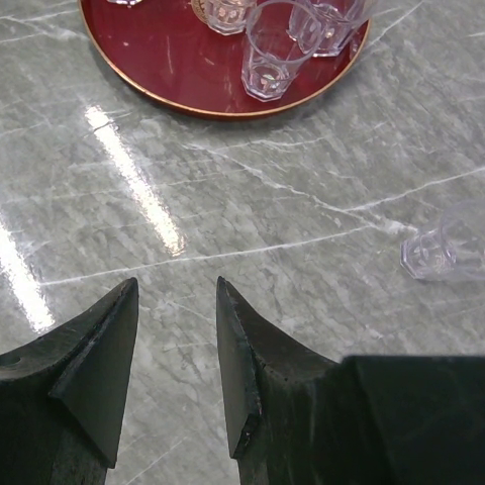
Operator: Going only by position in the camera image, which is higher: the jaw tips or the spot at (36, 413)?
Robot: The jaw tips are higher in the camera image.
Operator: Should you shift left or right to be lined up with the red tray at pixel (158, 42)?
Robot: The red tray at pixel (158, 42)? left.
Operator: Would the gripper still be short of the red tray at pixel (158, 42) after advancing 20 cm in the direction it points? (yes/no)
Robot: yes
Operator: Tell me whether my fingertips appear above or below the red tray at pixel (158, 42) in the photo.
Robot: The fingertips appear below the red tray at pixel (158, 42) in the photo.
